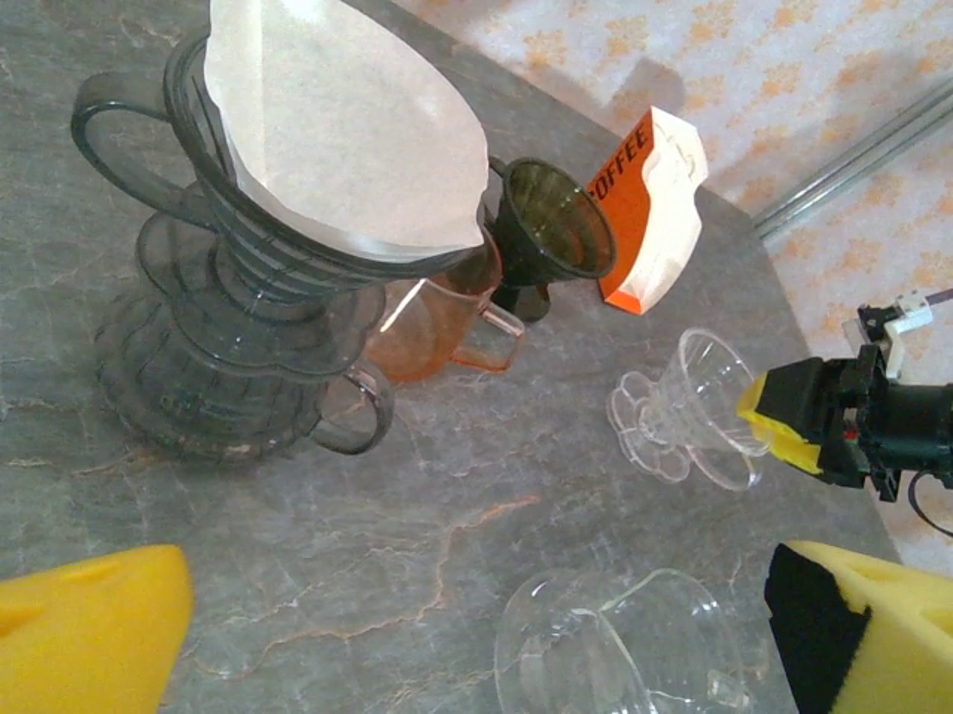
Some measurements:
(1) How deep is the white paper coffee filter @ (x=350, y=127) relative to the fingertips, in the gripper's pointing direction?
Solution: 115 millimetres
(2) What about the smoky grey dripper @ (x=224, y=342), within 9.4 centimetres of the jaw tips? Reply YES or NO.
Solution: NO
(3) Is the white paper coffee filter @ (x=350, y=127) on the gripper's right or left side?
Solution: left
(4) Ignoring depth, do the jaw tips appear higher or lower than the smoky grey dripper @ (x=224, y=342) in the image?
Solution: lower
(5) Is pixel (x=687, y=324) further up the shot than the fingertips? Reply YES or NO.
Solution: YES
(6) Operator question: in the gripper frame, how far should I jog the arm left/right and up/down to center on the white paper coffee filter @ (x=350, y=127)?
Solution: left by 38 millimetres, up by 59 millimetres
